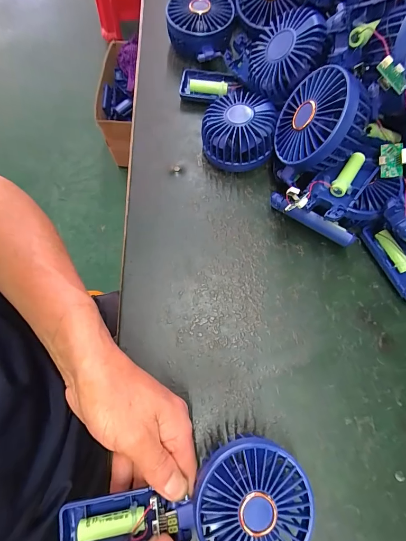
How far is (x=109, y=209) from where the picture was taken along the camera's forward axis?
1.123 m

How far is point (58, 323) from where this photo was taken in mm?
242

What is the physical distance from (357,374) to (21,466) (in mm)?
330

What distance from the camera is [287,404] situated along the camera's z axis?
11.14 inches

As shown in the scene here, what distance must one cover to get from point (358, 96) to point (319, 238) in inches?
5.42

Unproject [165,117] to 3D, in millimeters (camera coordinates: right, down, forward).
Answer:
(-49, -200, 389)

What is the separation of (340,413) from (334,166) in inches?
9.35

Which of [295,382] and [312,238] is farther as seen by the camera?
[312,238]

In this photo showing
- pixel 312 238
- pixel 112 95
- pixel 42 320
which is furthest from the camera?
pixel 112 95

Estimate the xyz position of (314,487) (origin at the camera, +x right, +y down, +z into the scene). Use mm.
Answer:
(98, 191, 263)

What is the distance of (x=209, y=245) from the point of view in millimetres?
331

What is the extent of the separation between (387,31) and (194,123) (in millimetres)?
213

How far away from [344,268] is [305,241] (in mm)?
50

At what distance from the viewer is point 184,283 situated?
31.7 cm

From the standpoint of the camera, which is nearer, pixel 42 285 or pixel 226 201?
pixel 42 285

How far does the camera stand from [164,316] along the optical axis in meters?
0.307

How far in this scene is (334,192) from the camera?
0.289m

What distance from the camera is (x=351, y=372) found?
0.292 m

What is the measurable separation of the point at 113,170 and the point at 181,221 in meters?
0.925

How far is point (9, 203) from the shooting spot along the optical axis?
11.51 inches

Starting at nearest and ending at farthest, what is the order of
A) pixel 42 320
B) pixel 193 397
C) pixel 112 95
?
pixel 42 320 → pixel 193 397 → pixel 112 95

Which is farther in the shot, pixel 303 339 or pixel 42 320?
pixel 303 339

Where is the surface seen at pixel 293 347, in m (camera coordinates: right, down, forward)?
(0.090, 0.077, 0.300)
